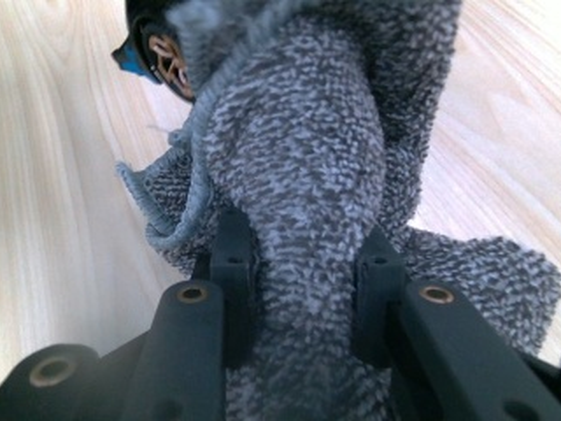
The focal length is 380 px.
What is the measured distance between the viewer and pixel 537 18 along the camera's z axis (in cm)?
19.1

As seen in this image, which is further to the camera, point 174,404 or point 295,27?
point 295,27

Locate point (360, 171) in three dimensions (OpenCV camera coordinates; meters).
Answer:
(0.017, -0.009, 0.084)

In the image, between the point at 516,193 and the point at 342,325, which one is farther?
the point at 516,193

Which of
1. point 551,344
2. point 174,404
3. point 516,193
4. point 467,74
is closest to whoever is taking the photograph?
point 174,404

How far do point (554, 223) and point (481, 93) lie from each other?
65 millimetres

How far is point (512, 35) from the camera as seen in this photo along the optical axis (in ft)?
0.62

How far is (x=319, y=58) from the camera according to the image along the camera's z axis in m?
0.09

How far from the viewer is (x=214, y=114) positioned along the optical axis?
0.08 meters

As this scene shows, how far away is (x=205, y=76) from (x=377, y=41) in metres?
0.04

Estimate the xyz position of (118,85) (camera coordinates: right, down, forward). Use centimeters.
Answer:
(-9.1, -7.1, 20.9)

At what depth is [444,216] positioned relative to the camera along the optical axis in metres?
0.15

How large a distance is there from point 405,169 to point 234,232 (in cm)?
5.4

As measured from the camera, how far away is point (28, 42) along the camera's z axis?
23.9 centimetres

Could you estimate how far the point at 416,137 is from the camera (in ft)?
0.35

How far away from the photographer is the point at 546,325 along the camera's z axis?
9.7cm

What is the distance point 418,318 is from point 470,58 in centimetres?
16.4

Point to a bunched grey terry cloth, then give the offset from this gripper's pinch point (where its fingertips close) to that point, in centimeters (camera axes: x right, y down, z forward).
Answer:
(307, 158), offset (0.4, -1.7, -3.1)
